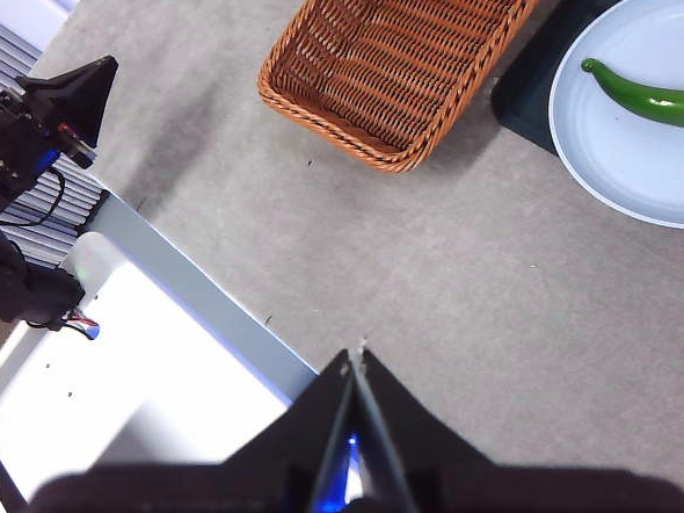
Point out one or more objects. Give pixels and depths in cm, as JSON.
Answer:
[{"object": "pepper", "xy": [657, 100], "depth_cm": 36.9}, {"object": "plate", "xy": [637, 159], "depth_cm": 38.6}]

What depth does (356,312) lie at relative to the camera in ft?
1.48

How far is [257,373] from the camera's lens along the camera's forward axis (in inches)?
19.09

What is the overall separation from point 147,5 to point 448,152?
0.46 meters

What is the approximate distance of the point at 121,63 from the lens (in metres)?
0.67

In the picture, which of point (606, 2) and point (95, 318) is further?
point (95, 318)

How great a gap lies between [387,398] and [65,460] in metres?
0.55

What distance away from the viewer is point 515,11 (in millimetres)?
394

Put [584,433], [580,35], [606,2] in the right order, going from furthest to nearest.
[606,2] → [580,35] → [584,433]

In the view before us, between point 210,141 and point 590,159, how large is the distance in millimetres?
379

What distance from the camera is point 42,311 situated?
546 millimetres

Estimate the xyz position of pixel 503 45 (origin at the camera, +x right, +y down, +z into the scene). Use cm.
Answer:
(12.2, -15.9, 39.6)

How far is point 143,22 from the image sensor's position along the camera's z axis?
2.197ft

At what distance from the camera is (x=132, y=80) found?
649mm

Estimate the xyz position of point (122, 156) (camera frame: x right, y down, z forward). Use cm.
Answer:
(-25.6, -11.7, 62.2)

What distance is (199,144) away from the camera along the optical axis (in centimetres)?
57.8

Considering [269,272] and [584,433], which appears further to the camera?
[269,272]

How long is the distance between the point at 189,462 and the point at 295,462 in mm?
455
